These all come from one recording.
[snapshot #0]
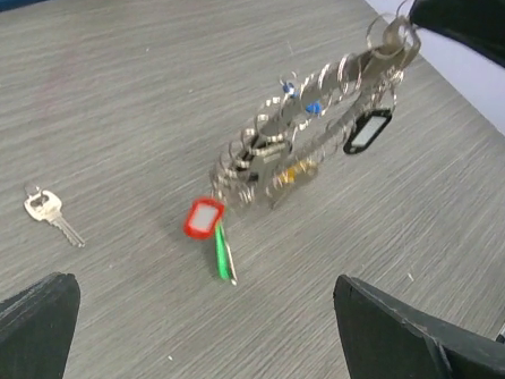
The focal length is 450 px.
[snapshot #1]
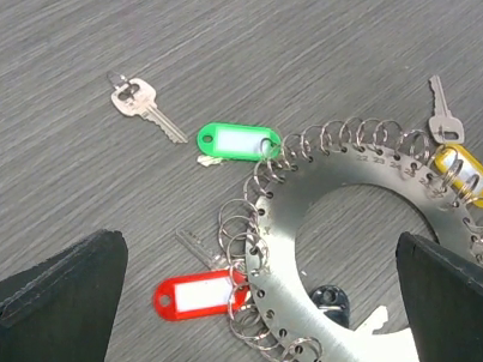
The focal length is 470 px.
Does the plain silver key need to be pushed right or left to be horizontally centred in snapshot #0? right
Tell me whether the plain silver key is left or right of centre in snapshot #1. right
